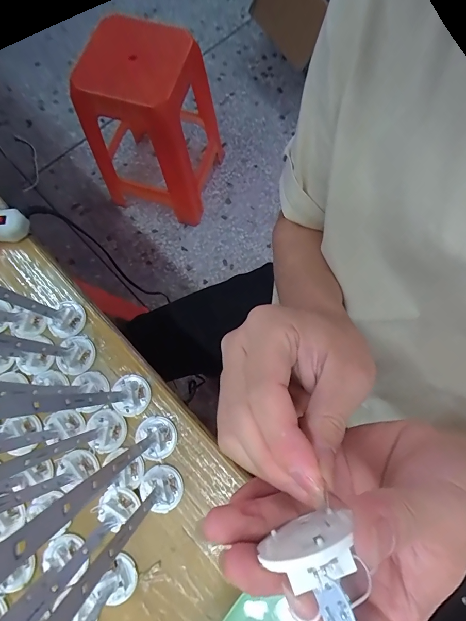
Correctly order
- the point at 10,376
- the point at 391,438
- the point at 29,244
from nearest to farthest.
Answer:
the point at 391,438 < the point at 10,376 < the point at 29,244

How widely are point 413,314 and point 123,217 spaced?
1186mm

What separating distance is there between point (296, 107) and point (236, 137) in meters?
0.323

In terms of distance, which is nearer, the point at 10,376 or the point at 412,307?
the point at 412,307

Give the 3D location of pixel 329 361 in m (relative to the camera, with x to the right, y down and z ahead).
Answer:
(0.048, 0.026, 0.162)

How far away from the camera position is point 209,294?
603 millimetres

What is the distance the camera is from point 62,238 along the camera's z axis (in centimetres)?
110.2

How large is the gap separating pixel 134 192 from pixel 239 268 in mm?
448

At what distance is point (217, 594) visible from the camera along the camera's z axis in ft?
0.919

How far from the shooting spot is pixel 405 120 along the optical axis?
0.196m

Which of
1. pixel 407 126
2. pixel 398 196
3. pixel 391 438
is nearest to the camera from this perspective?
pixel 391 438

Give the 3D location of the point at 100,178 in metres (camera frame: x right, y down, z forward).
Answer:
(-0.520, -0.520, 1.275)

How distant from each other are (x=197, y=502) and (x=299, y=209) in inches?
11.63

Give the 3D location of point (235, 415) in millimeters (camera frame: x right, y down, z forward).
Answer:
(1, 47, 146)

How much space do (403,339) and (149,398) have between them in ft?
0.817

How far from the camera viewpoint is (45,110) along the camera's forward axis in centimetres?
123.4

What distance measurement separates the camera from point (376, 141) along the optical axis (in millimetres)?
214

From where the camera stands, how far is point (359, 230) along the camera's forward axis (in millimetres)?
253

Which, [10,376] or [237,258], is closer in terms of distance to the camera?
[10,376]

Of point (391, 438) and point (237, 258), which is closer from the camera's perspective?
point (391, 438)

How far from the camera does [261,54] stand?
145.3 centimetres

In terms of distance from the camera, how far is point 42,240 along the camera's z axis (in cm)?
108.6

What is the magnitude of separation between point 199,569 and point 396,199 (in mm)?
339
